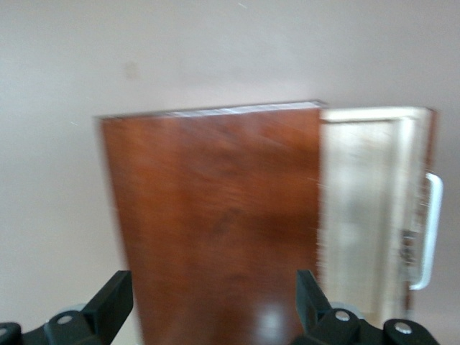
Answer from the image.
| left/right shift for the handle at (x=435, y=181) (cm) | right by 26 |
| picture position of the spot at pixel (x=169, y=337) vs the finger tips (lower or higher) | lower |
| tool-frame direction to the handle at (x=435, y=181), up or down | up |
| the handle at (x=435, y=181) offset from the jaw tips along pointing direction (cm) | 18 |
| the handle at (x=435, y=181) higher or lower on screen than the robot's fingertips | higher |
